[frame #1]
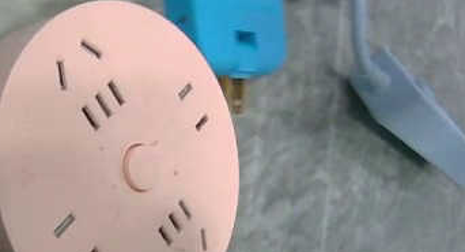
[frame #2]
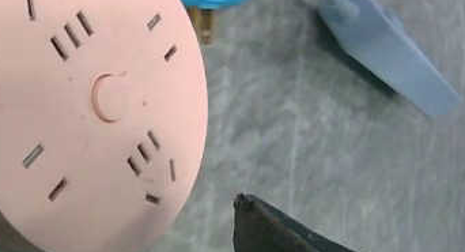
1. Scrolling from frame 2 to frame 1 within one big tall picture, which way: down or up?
Up
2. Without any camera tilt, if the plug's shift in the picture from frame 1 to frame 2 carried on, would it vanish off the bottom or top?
Top
